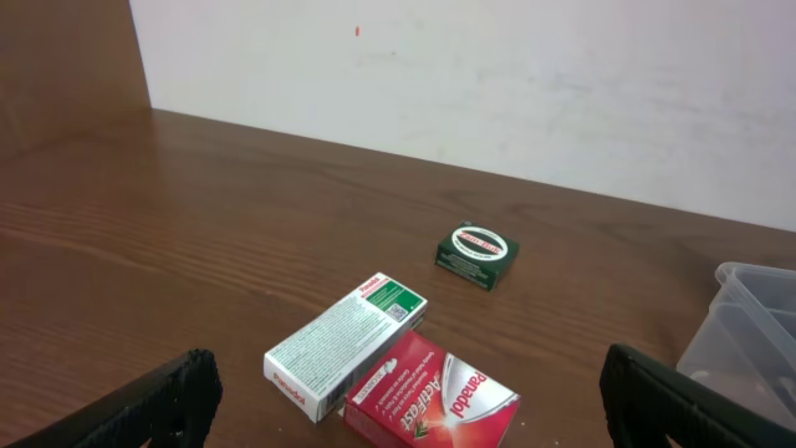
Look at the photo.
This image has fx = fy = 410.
Input: How far does the TCP still need to travel forward to reach the level of the dark green box near (476, 253) (mm)?
Output: About 263 millimeters, forward only.
Input: What lateral correction lines the TCP up with the dark green box near (476, 253) (mm)?
Output: I'd say 72 millimeters to the right.
